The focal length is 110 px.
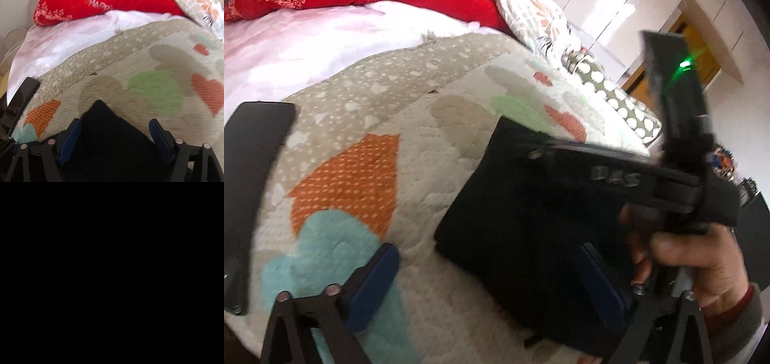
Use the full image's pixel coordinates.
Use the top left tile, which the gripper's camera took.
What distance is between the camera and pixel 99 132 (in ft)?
0.447

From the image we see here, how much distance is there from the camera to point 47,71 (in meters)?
0.246

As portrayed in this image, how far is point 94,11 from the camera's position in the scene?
1.470 feet

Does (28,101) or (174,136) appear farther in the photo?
(28,101)

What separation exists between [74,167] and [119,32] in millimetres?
333

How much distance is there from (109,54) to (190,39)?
0.791 ft

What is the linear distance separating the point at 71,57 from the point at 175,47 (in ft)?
0.865

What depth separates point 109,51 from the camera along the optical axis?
24.1 cm

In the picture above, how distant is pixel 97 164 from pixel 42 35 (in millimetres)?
717

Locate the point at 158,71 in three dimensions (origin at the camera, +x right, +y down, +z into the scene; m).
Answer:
(0.085, -0.036, 0.184)

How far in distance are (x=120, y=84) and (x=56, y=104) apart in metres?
0.121

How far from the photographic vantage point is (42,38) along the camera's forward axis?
466 mm

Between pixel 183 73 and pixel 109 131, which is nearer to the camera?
pixel 109 131

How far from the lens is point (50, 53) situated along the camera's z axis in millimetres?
311

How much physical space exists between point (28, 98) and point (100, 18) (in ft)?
1.579

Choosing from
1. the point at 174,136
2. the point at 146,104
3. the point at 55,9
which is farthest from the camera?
the point at 55,9

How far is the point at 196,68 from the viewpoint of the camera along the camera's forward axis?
0.566 ft

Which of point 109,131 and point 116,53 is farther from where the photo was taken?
point 116,53

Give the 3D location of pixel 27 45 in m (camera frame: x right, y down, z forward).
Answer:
(-0.483, -0.259, 0.433)

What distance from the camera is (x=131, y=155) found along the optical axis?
4.33 inches

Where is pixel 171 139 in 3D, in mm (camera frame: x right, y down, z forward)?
(50, 41, 74)

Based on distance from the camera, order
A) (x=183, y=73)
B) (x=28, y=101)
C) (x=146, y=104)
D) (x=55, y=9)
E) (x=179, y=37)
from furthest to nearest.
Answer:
(x=55, y=9) > (x=179, y=37) > (x=28, y=101) > (x=183, y=73) > (x=146, y=104)

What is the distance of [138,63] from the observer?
0.670ft
